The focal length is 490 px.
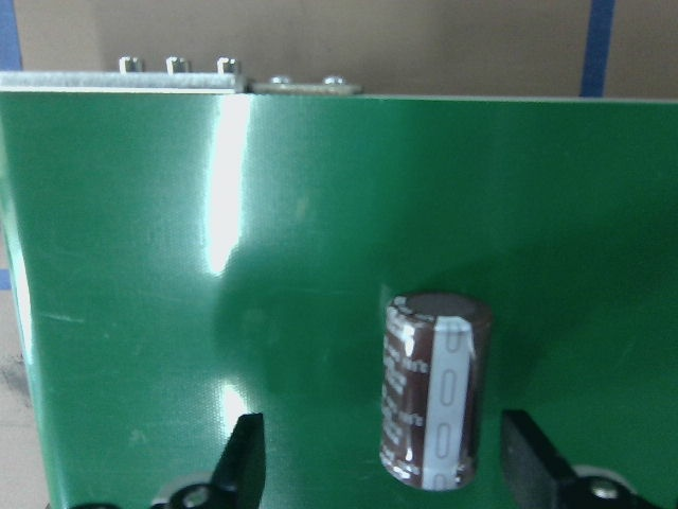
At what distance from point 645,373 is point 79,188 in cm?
19.0

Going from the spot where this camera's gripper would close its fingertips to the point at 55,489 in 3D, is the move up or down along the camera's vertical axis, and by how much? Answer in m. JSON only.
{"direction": "down", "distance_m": 0.024}

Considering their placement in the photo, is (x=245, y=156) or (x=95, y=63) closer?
(x=245, y=156)

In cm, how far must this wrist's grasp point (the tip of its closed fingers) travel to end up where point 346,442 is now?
1.5

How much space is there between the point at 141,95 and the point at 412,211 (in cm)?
8.5

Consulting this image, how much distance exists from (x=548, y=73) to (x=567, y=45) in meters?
0.013

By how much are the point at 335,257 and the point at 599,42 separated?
0.148 m

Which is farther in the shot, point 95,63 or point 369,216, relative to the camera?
point 95,63

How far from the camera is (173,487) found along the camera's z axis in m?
0.171

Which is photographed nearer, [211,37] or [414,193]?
[414,193]

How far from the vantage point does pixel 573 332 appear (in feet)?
0.522

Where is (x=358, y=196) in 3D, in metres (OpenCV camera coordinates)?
(0.004, -0.017, 0.147)

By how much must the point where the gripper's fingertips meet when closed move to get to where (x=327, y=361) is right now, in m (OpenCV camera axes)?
(-0.017, -0.023, 0.001)

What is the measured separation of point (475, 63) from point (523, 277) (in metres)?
0.100

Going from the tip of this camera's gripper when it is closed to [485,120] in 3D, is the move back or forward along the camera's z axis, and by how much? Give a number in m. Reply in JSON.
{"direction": "back", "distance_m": 0.019}

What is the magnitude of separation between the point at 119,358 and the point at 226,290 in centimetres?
4.3

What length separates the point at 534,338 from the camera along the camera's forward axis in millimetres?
160

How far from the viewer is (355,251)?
152mm

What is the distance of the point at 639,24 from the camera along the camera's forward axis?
201 mm

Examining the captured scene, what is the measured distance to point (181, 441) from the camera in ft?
0.549

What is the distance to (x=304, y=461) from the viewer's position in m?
0.170

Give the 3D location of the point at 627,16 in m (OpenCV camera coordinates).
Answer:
(0.116, -0.097, 0.200)

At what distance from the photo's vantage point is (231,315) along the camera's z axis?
0.157 meters

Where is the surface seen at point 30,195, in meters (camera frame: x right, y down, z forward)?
(-0.094, -0.017, 0.146)

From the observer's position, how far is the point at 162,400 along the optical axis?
16.4 centimetres
